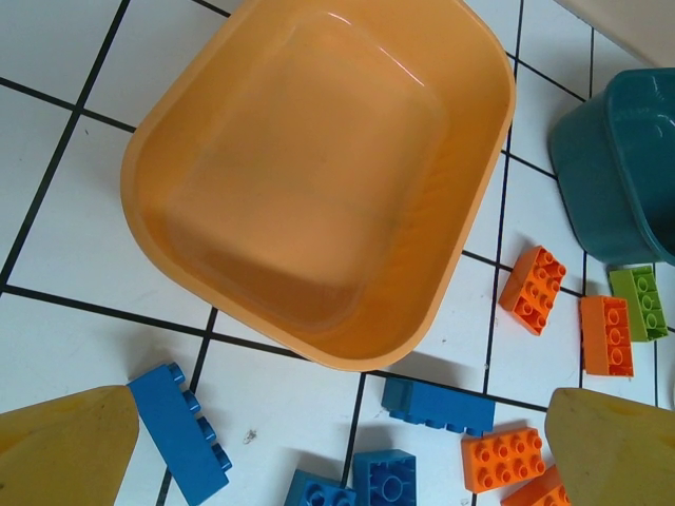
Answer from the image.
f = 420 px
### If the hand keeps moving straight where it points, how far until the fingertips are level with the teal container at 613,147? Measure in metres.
0.246 metres

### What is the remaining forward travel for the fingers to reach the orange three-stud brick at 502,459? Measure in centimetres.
12.2 centimetres

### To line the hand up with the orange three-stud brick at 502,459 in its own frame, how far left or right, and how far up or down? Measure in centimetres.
right by 11.1 centimetres, down by 17.7 centimetres

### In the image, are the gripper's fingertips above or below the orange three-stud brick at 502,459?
above

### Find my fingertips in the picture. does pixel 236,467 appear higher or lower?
lower

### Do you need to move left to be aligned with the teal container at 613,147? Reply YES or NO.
NO

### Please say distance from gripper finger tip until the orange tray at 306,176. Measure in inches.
7.7 inches

